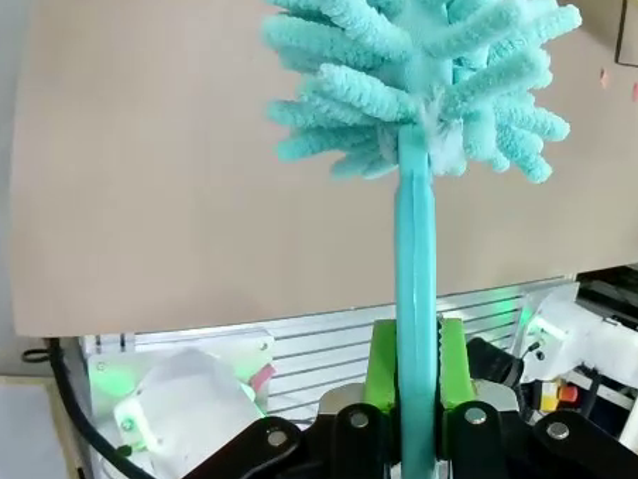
Say which is nearer to the lens: the teal fluffy duster near (404,12) or pixel (14,30).
a: pixel (14,30)
b: the teal fluffy duster near (404,12)
b: the teal fluffy duster near (404,12)
Quick check: how far is pixel (246,67) from the teal fluffy duster near (404,12)?
a: 305.4 centimeters
b: 30.5 centimeters
c: 141.7 centimeters
d: 65.7 centimeters
b: 30.5 centimeters
Please compare pixel (195,61) and pixel (398,358) and say which is nearer to the camera.
a: pixel (398,358)
b: pixel (195,61)
a: pixel (398,358)
